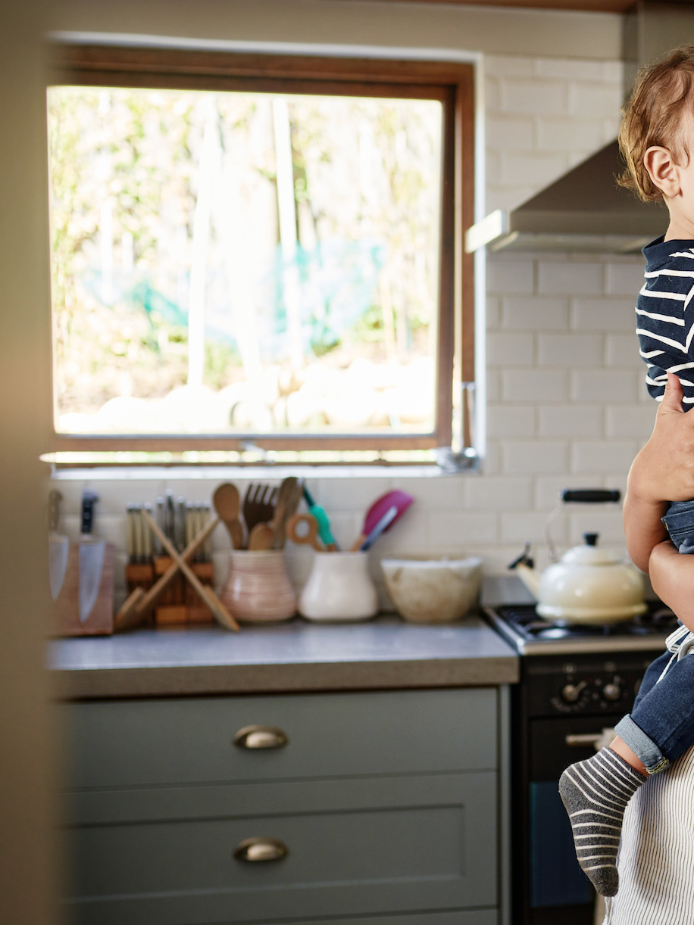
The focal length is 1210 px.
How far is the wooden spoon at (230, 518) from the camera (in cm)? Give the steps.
Opposite edges: (224, 482), (235, 549)
Physical size across the line of sight ≈ 17.8 cm
Apparent size = √((235 - 224)² + (549 - 482)²) = 68 px
Distance from the camera = focal length · physical size / apparent size = 1210 · 17.8 / 68 = 316.7 cm
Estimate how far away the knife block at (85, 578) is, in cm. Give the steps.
Opposite edges: (81, 537), (83, 635)
Physical size across the line of sight ≈ 23.8 cm
Apparent size = √((83 - 81)² + (635 - 537)²) = 98 px
Distance from the camera = focal length · physical size / apparent size = 1210 · 23.8 / 98 = 293.9 cm
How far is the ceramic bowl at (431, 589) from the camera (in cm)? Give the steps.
Opposite edges: (385, 585), (481, 582)
Physical size across the line of sight ≈ 24.9 cm
Apparent size = √((481 - 385)² + (585 - 582)²) = 96 px
Distance from the camera = focal length · physical size / apparent size = 1210 · 24.9 / 96 = 313.8 cm
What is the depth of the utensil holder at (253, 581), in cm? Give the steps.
Opposite edges: (219, 594), (296, 594)
Physical size across the line of sight ≈ 19.6 cm
Apparent size = 296 - 219 = 77 px
Distance from the camera = focal length · physical size / apparent size = 1210 · 19.6 / 77 = 308.0 cm
